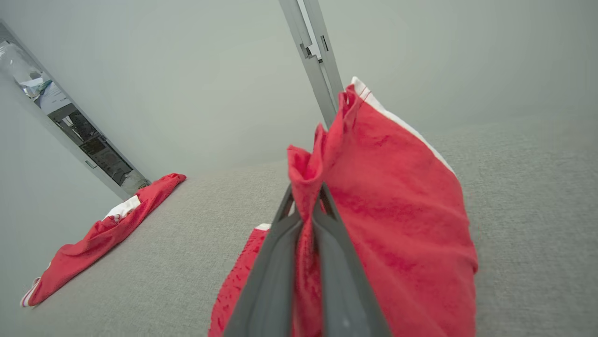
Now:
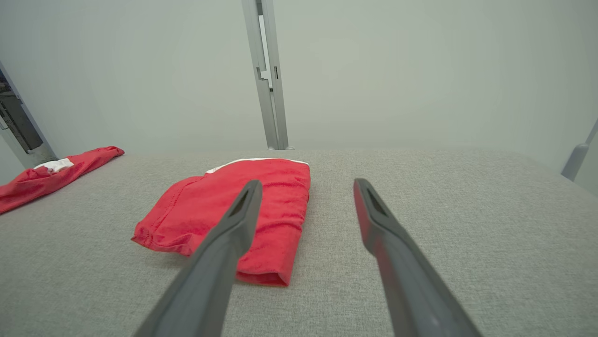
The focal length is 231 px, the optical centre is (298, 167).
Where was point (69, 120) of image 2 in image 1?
[145, 146]
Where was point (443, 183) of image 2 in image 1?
out of view
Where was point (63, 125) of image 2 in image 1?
[141, 150]
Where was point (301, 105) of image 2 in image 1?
[364, 75]
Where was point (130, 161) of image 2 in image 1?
[188, 190]
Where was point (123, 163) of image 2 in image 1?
[182, 194]
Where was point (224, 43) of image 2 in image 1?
[257, 26]
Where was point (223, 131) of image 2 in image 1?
[278, 127]
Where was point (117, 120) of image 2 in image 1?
[180, 137]
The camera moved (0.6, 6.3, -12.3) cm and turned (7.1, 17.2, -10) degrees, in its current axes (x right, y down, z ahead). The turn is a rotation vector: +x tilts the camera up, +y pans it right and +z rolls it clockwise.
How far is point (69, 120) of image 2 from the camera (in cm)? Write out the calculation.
Match in image 1: (145, 146)
Lens distortion: too large to triangulate
Depth ≈ 87.0 cm
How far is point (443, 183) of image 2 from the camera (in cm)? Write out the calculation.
Match in image 1: out of view, so can't triangulate
Depth ≈ 33.0 cm
